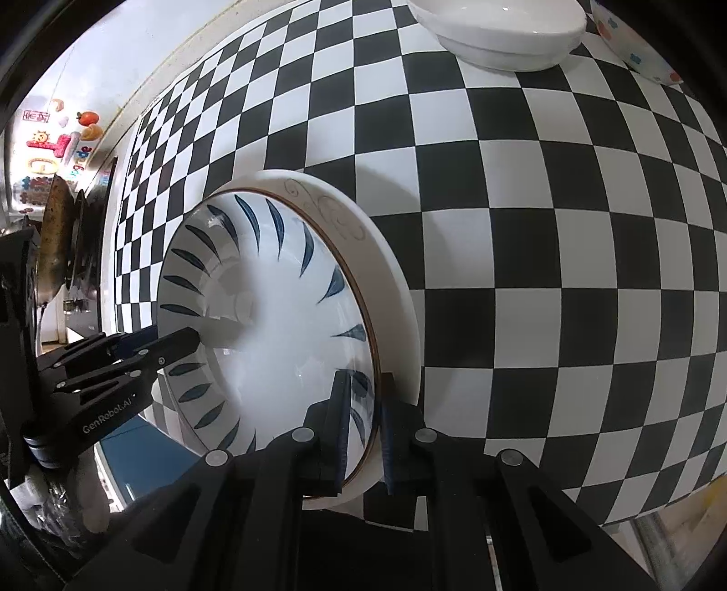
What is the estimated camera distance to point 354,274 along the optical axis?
0.347 feet

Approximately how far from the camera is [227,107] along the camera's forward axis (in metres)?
0.19

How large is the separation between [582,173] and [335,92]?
6.30 inches

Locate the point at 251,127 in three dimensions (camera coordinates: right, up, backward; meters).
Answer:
(-0.089, 0.134, -0.180)

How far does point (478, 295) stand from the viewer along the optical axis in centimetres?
12.7

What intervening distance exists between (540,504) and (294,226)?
0.494 feet

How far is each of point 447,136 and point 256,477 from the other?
0.17 metres

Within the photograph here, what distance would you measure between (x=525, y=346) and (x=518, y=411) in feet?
0.11

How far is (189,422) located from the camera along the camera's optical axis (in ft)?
0.54

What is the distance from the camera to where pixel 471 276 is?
0.13m

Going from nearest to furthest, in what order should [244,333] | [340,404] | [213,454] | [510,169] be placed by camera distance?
[213,454] < [340,404] < [510,169] < [244,333]

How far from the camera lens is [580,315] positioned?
108 mm

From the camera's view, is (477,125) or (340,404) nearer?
(340,404)

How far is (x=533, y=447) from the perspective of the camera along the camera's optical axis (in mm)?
114

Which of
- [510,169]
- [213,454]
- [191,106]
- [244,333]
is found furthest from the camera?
[191,106]

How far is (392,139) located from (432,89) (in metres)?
0.04

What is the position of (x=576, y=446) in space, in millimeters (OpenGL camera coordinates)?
(118, -82, -104)

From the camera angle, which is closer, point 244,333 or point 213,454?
point 213,454

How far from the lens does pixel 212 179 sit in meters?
0.20

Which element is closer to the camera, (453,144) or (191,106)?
(453,144)

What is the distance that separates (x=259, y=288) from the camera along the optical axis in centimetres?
16.2

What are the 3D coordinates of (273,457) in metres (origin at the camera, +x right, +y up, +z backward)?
(-0.025, -0.043, -0.063)

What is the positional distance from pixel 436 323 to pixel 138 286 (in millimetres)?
326
